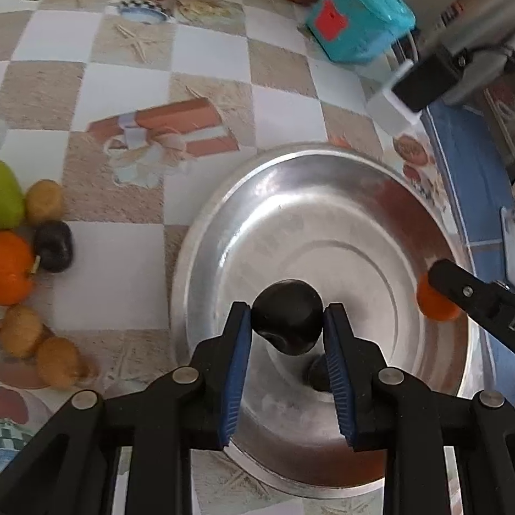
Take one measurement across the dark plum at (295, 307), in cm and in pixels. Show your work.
Physical size ≈ 2.6 cm
Edge pixels: (268, 342), (313, 287)
Size in pixels = √((313 − 268)² + (342 − 287)²) = 71 px
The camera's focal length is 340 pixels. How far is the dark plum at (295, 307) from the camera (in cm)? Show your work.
Distance from the camera = focal length × physical size ÷ size in pixels = 340 × 2.6 ÷ 71 = 12.5 cm
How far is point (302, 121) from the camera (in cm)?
27.1
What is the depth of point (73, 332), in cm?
14.9
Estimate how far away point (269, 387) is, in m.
0.19
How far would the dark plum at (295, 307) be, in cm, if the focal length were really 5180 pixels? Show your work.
Distance from the camera = focal length × physical size ÷ size in pixels = 5180 × 2.6 ÷ 71 = 189.7 cm
